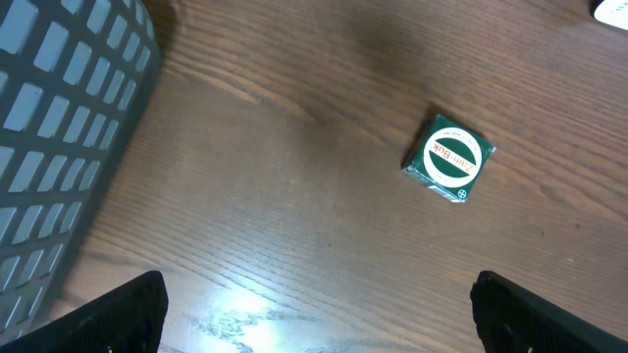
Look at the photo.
How far must I push the gripper forward so the fingertips line up with the green tin at 445,163?
(A) 20.1 cm (B) 40.3 cm
Answer: A
Camera view: the green tin at 445,163 left or right of the gripper?
(A) right (B) left
Answer: A
